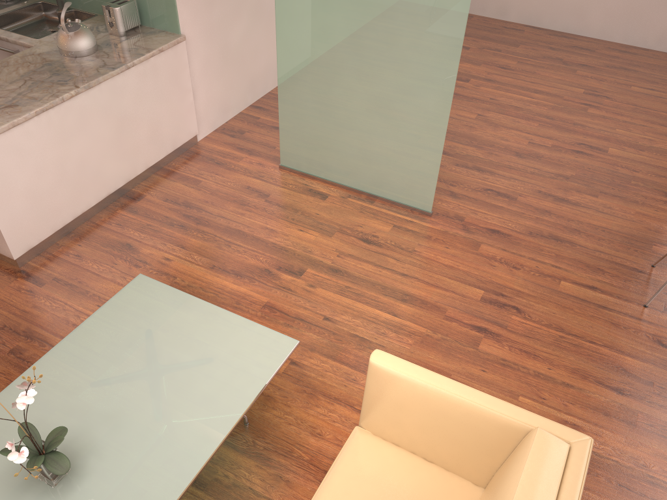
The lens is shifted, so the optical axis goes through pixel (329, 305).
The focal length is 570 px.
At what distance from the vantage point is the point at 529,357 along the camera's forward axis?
3.34m

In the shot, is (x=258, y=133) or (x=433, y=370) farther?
(x=258, y=133)

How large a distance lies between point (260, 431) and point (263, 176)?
238 cm

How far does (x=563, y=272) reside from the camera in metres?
3.88

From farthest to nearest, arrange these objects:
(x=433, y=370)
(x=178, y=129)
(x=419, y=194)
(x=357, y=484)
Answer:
1. (x=178, y=129)
2. (x=419, y=194)
3. (x=433, y=370)
4. (x=357, y=484)

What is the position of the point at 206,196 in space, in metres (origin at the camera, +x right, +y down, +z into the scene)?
(-0.94, -0.84, 4.39)

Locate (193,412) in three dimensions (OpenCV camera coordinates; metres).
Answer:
(-0.55, 0.43, 2.34)

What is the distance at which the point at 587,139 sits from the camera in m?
5.20

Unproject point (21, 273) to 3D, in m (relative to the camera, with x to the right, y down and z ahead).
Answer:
(-1.99, -0.21, 3.72)

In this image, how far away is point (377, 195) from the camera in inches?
174

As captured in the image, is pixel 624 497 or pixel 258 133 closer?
pixel 624 497

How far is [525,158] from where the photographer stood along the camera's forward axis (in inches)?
194

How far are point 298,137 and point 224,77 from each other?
3.61ft

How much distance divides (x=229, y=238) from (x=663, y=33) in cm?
591

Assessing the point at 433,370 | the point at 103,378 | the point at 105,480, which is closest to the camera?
the point at 105,480

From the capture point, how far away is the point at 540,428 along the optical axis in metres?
2.01

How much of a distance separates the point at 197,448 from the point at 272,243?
2050 millimetres

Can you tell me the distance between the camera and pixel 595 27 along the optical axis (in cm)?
694

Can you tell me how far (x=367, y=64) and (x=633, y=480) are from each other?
291cm

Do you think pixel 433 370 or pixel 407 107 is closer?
pixel 433 370

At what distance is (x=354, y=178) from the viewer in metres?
4.42

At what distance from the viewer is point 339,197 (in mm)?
4433

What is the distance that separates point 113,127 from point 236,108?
1.55 meters
